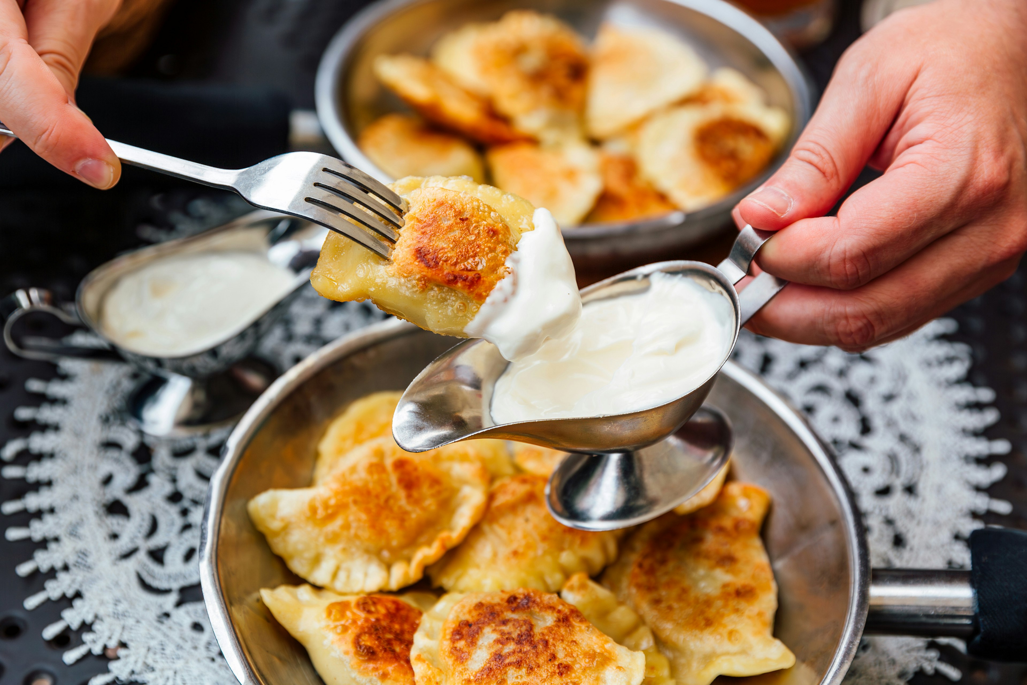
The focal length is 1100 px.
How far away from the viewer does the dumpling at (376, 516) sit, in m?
It's 0.412 m away.
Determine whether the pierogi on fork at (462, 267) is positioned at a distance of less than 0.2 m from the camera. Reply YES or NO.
NO
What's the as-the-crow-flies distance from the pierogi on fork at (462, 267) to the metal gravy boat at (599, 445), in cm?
About 8.3 cm.
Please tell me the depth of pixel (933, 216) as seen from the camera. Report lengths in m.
That's 0.383 m.
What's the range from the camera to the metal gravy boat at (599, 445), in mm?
The metal gravy boat at (599, 445) sits about 379 mm away.
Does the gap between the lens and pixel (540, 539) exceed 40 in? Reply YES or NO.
NO
